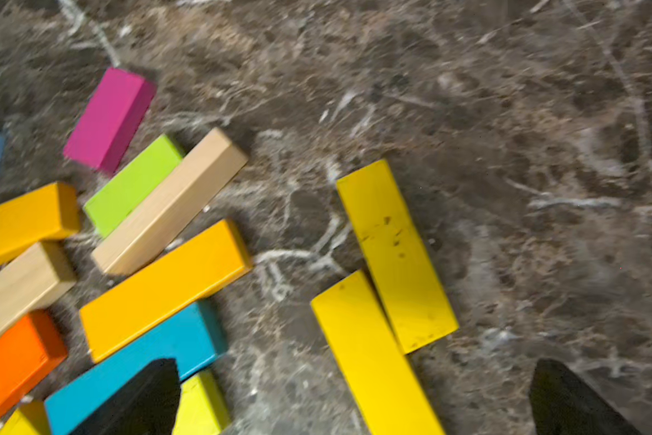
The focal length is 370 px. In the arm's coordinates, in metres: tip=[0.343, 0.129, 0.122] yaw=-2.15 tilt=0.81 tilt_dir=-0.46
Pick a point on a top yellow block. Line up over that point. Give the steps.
Top yellow block: at (418, 307)
Going straight down, the gripper lands at: (376, 341)
Gap right in the picture ≈ 0.021 m
Gap up in the picture ≈ 0.015 m
Picture right, in the arm's axes = (cos(yaw), sin(yaw)) = (cos(-2.15), sin(-2.15)) = (-0.547, -0.837)
Picture up, in the arm's axes = (-sin(yaw), cos(yaw)) = (0.837, -0.547)
Move = gap right × picture right + gap up × picture up = 0.021 × (-0.547, -0.837) + 0.015 × (0.837, -0.547) = (0.001, -0.026) m
Goal = tip + move = (0.343, 0.129) + (0.001, -0.026) = (0.344, 0.103) m
Length of the move = √(0.001² + (-0.026)²) = 0.026 m
Already lined up (within 0.02 m)? 0.026 ≥ 0.02, so no
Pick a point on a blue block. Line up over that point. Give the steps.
Blue block: at (188, 339)
Going straight down, the gripper lands at: (376, 341)
Gap right in the picture ≈ -0.098 m
Gap up in the picture ≈ -0.002 m
Picture right, in the arm's axes = (cos(yaw), sin(yaw)) = (cos(-2.15), sin(-2.15)) = (-0.547, -0.837)
Picture up, in the arm's axes = (-sin(yaw), cos(yaw)) = (0.837, -0.547)
Move = gap right × picture right + gap up × picture up = -0.098 × (-0.547, -0.837) + (-0.002) × (0.837, -0.547) = (0.052, 0.083) m
Goal = tip + move = (0.343, 0.129) + (0.052, 0.083) = (0.395, 0.212) m
Length of the move = √(0.052² + 0.083²) = 0.098 m
Already lined up (within 0.02 m)? 0.098 ≥ 0.02, so no
